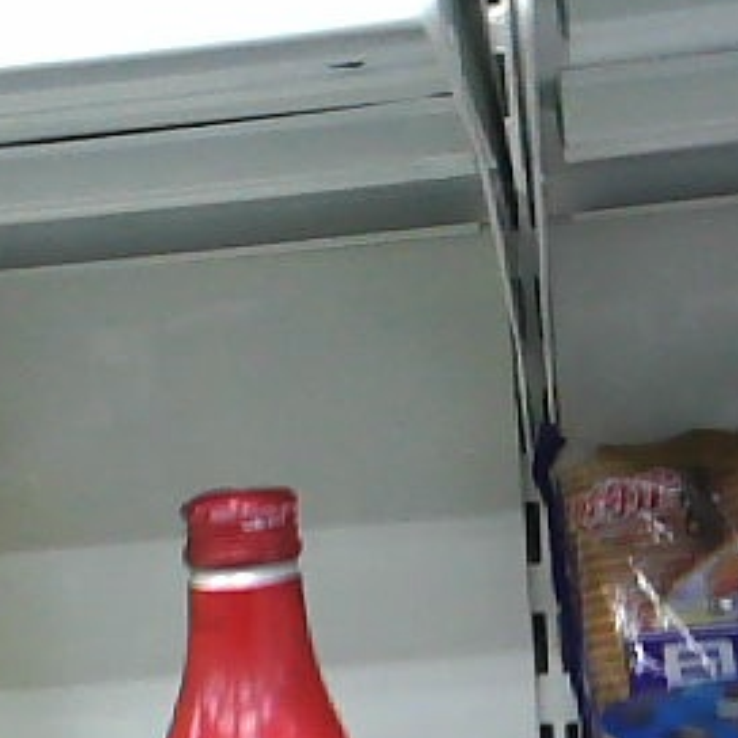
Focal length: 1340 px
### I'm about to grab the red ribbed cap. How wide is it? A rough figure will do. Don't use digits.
three centimetres

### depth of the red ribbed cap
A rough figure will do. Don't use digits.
thirty-two centimetres

